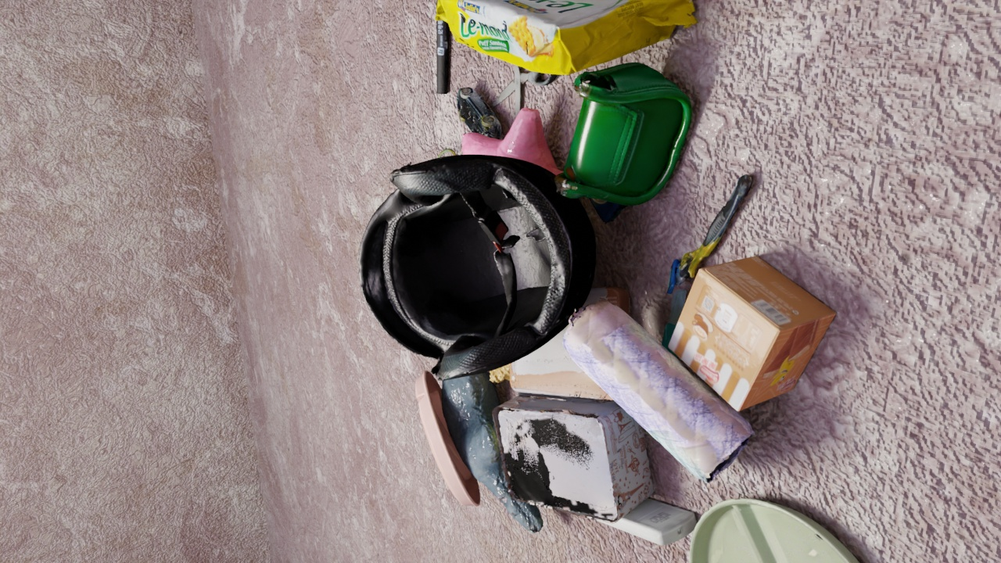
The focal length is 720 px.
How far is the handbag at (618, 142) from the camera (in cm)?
70.5
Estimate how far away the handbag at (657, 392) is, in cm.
70.5
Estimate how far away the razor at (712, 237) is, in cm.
69.2
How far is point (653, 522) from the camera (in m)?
0.83
